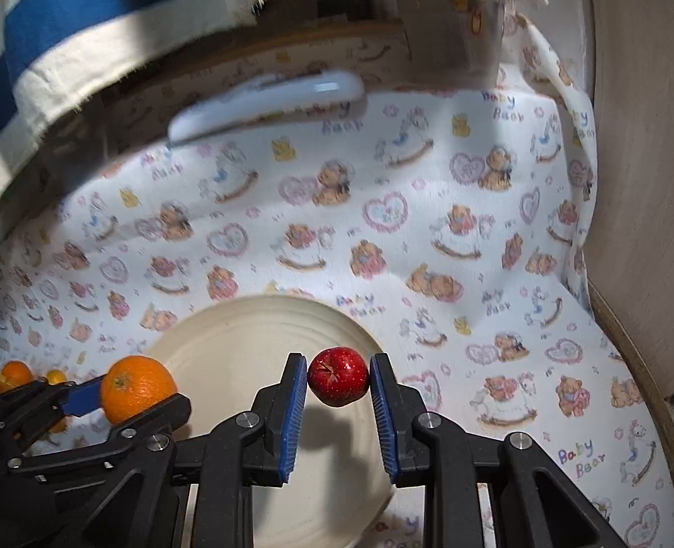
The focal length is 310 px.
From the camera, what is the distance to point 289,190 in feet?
0.71

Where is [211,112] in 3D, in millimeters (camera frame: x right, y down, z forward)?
(-83, -108, 169)

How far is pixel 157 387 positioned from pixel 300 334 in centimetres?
10.6

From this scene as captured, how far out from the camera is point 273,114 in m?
0.18

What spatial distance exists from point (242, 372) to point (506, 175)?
24.8 cm

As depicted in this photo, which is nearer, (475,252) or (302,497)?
(302,497)

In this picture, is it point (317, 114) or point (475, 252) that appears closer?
point (317, 114)

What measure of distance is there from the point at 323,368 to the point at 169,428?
0.279 feet

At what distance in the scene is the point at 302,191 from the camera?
219mm

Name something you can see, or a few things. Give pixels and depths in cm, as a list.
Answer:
- red fruit (338, 376): 11.2 cm

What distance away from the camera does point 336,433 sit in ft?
0.52

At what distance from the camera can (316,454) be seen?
0.15m

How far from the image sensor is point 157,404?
0.407 feet

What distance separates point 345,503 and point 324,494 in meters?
0.01

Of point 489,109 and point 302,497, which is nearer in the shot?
point 302,497

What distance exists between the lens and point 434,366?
19.4 cm

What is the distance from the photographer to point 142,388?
12.9cm

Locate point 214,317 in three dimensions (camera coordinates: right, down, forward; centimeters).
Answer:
(-9.4, 3.3, 21.8)
